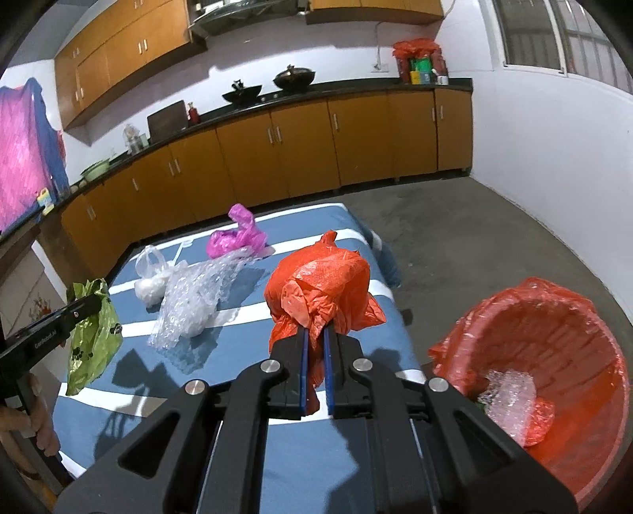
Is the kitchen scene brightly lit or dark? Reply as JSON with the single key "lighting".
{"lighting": "brightly lit"}
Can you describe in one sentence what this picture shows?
A black gripper reaches toward a crumpled orange plastic bag on a blue and white striped cloth, with other plastic bags nearby, a lined bin to the right and brown kitchen cabinets behind.
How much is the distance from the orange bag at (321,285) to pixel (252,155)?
1.63 m
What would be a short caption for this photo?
Gripper sorting plastic bags in a kitchen
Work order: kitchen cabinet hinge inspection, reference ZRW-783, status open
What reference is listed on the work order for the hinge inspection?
ZRW-783
